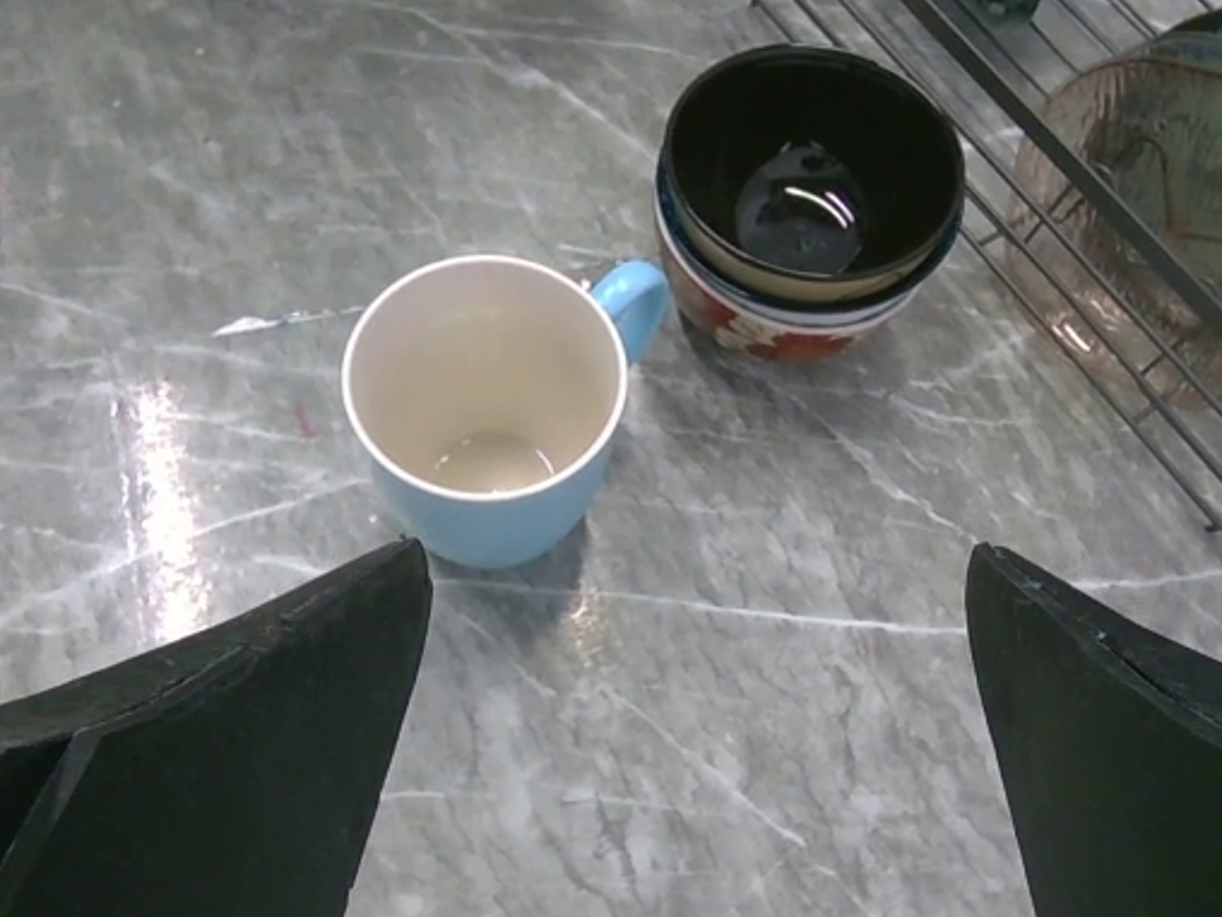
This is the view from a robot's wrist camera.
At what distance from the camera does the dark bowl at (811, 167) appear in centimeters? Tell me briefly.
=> 39.5cm or so.
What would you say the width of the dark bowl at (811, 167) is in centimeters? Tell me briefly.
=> Probably around 11.1cm.
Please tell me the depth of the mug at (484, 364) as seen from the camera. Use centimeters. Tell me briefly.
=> 33.1cm or so.
